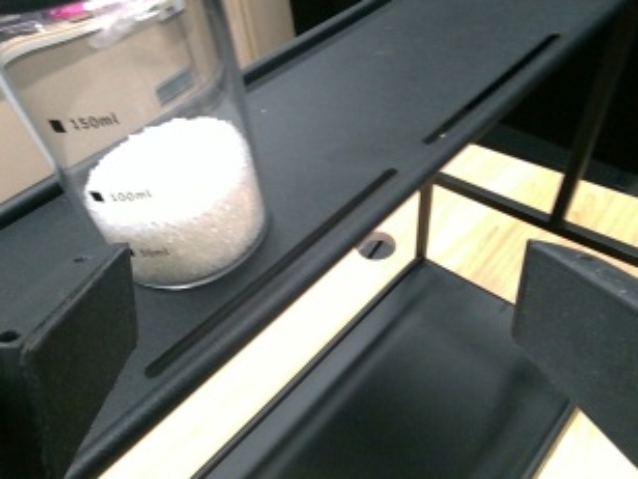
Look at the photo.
So which is further, the spot at pixel x=535, y=181 or the jar @ x=166, y=183?
The spot at pixel x=535, y=181
So which is further, the spot at pixel x=375, y=297 or the spot at pixel x=477, y=401?
The spot at pixel x=375, y=297
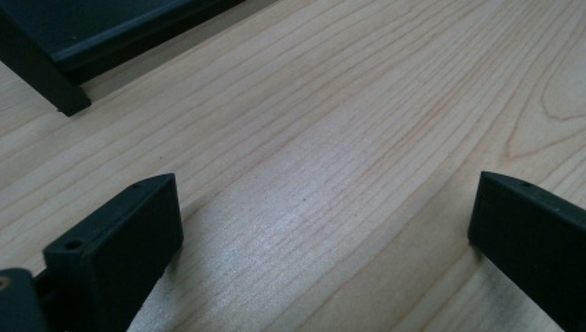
So which is further, the spot at pixel x=277, y=14 or the table @ x=332, y=139?
The spot at pixel x=277, y=14
So which is further, the spot at pixel x=336, y=278 or the spot at pixel x=253, y=32?
The spot at pixel x=253, y=32
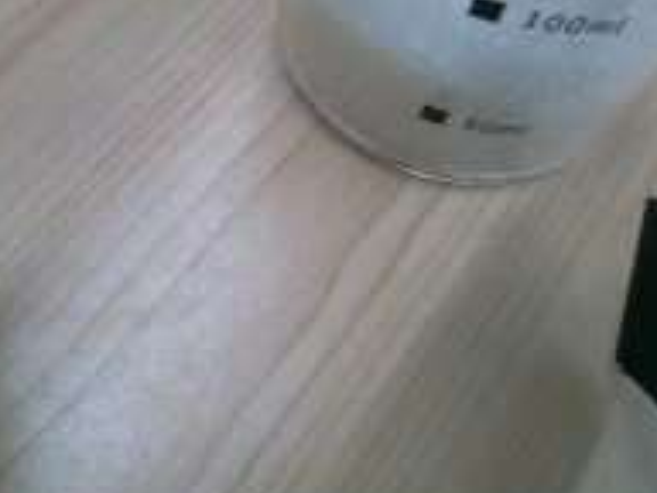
So which is further, the spot at pixel x=655, y=176 or the spot at pixel x=189, y=467?
The spot at pixel x=655, y=176
